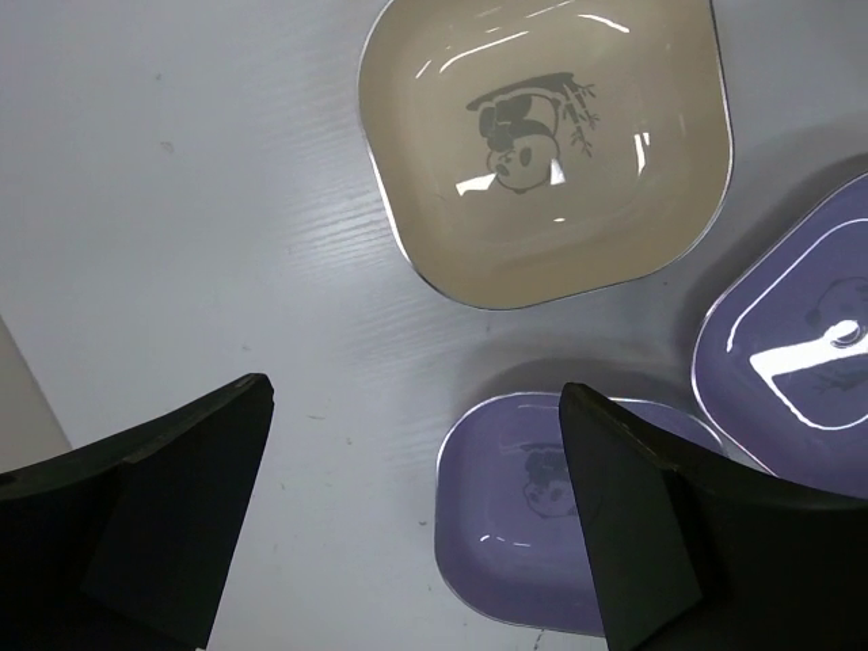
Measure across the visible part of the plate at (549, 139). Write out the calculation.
True span ≈ 14.9 cm
Opposite edges: (372, 154), (731, 154)
Span in the image = 731 - 372 = 359 px
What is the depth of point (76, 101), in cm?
27.9
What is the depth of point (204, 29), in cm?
25.9
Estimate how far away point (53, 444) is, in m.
0.342
